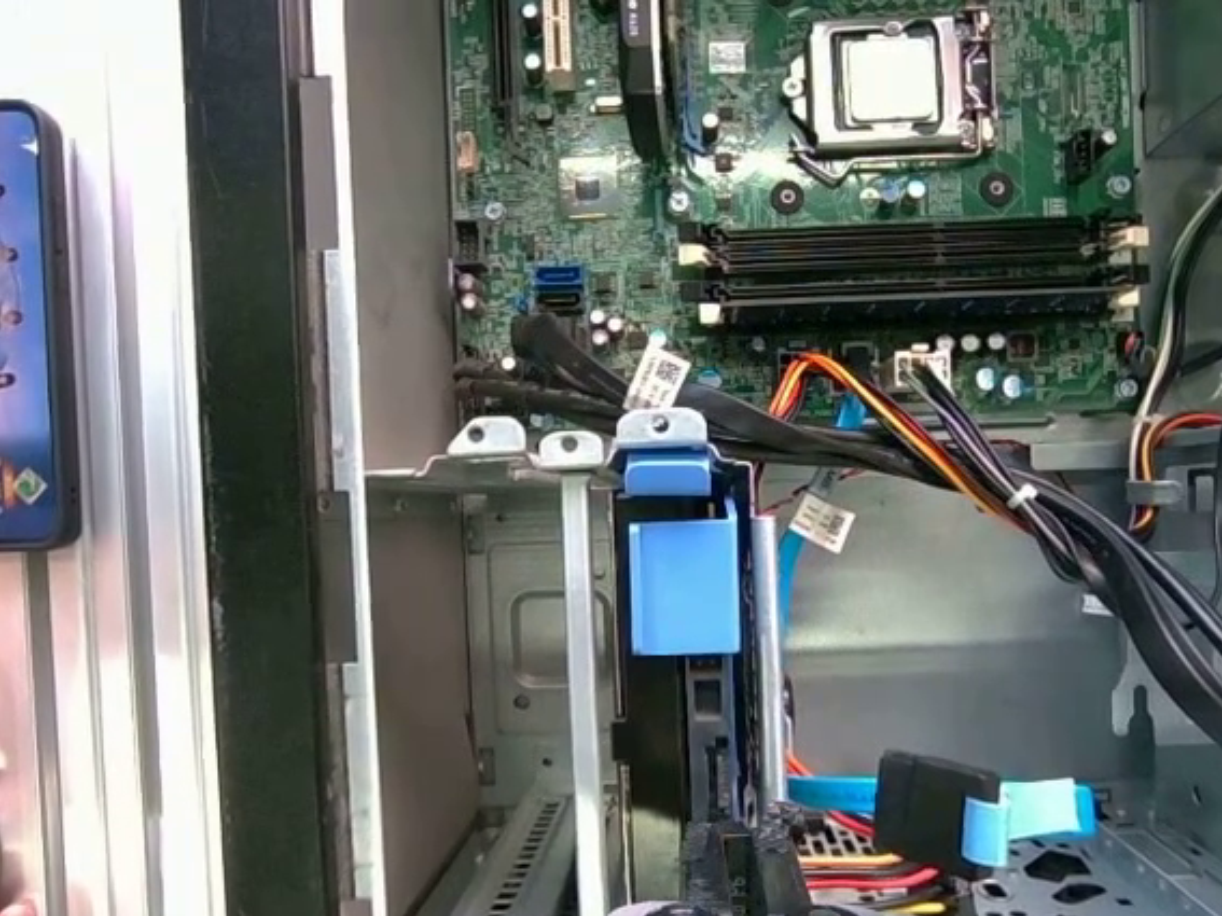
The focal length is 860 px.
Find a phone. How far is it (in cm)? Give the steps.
Location: (29, 326)
Endpoints: (37, 108), (37, 550)
Apparent span = 550 - 108 = 442 px
Actual span ~ 16.4 cm
Distance = focal length * actual span / apparent span = 860 * 16.4 / 442 = 31.9 cm
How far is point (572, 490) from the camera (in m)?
0.171
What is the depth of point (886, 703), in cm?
32.5
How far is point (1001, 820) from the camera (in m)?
0.108
